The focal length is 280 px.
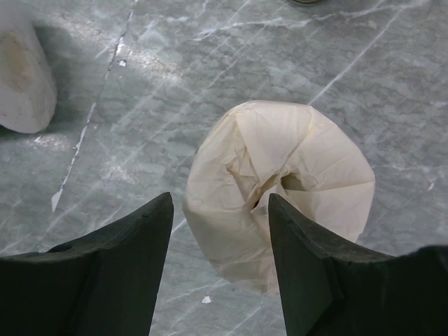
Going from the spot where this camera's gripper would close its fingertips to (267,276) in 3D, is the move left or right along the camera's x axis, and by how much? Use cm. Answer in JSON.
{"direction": "right", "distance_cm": 2.7}

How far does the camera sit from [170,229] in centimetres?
14.5

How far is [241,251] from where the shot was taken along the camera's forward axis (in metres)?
0.145

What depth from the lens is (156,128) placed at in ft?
0.825

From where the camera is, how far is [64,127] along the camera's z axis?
0.801ft

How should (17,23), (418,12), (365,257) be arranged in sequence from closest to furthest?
1. (365,257)
2. (17,23)
3. (418,12)

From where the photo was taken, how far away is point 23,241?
0.259m

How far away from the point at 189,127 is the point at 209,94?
0.116 feet

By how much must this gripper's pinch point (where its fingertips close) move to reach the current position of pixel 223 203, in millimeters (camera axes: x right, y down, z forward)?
(2, 0, -9)

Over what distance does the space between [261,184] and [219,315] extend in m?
0.205

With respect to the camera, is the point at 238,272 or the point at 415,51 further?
the point at 415,51

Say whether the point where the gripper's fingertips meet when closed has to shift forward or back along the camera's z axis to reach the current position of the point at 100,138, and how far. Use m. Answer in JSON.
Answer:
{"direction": "forward", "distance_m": 0.099}

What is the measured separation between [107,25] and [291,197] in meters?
0.210

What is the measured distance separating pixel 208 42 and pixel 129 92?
3.26 inches

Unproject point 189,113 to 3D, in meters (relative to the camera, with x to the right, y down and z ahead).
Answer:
(-0.036, -0.048, 0.252)

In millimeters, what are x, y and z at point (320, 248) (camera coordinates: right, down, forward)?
(25, 23, 76)

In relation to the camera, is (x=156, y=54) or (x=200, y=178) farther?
(x=156, y=54)

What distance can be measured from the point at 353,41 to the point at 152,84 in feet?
0.621

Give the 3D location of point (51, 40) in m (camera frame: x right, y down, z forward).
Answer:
(-0.151, -0.107, 0.231)

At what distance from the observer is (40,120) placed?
0.669 ft

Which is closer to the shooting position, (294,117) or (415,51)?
(294,117)

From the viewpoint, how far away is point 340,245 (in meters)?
0.079

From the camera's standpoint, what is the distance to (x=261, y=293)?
0.162 metres

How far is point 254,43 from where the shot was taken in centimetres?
24.6

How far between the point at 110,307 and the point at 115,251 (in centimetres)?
1.5

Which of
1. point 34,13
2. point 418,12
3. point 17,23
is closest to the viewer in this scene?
point 17,23

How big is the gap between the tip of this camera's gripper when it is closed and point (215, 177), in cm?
1.4
